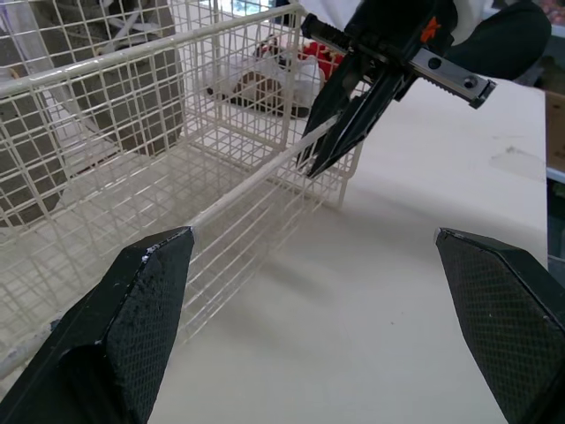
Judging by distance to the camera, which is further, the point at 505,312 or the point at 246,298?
the point at 246,298

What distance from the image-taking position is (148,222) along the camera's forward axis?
270 millimetres

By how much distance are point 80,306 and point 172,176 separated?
26.3 cm

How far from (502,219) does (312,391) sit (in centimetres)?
24.2

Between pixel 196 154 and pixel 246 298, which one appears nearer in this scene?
pixel 246 298

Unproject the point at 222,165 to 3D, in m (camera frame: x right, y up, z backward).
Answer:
(-0.057, 0.041, -0.328)

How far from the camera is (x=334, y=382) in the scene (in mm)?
193

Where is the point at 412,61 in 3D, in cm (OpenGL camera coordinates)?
(6.6, 7.5, -17.7)

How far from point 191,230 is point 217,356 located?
0.412 ft

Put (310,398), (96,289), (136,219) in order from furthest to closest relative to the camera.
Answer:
(136,219) > (310,398) > (96,289)

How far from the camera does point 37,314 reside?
0.206 metres

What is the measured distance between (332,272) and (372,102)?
12.2 cm

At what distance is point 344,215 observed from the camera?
0.297 m

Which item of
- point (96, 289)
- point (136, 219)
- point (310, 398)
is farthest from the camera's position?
point (136, 219)

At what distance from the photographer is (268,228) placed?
277 millimetres

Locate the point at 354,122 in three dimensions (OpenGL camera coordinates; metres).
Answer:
(0.037, 0.045, -0.184)

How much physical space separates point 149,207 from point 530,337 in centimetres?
26.7

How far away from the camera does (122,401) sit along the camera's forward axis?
0.060 metres

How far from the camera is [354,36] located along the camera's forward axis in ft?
0.618

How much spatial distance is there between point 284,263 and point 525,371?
0.194 m

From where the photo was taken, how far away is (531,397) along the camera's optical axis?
0.203 ft

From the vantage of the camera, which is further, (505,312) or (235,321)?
(235,321)

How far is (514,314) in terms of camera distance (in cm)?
6.7
